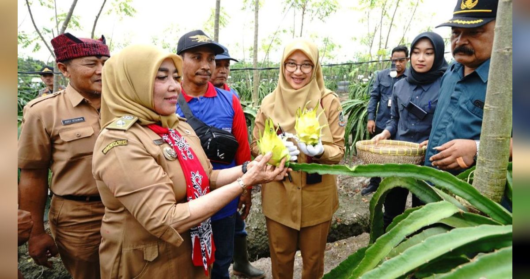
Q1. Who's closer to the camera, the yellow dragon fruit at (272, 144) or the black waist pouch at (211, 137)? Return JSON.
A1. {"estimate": "yellow dragon fruit"}

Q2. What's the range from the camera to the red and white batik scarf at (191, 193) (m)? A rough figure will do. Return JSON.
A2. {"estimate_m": 1.3}

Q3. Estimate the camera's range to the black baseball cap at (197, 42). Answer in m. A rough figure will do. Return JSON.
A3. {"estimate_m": 1.7}

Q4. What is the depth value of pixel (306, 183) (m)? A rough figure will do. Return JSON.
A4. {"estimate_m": 1.7}

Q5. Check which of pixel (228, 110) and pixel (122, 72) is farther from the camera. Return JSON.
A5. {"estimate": "pixel (228, 110)"}

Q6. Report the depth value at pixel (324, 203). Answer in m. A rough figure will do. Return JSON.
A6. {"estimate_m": 1.7}

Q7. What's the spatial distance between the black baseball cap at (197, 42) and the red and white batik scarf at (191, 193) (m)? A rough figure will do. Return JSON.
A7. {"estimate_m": 0.8}

